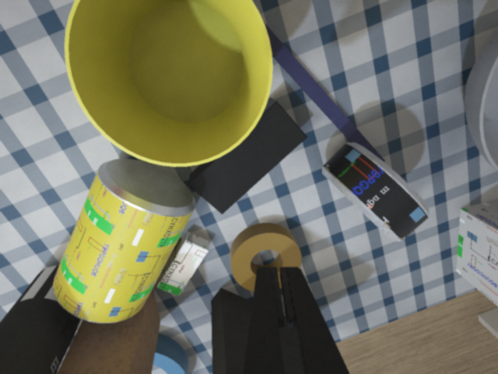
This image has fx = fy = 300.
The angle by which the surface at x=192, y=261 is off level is 0 degrees.
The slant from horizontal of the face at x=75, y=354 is 90 degrees.
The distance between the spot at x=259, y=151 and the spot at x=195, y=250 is 4.3 in.
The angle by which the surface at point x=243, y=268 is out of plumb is 90 degrees.
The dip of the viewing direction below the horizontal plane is 66 degrees.
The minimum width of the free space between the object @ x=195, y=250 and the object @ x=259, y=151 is 1.6 in.
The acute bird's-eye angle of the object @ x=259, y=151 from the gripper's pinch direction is 43 degrees.
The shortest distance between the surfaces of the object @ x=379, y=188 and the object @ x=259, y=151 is 1.0 in.
